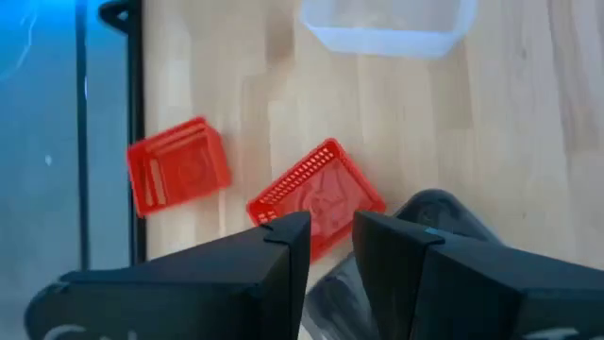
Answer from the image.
the grey basket at (343, 298) depth from viewpoint: 351 mm
distance between the grey basket at (343, 298) and point (584, 47): 418 mm
point (388, 221) z-depth: 88 mm
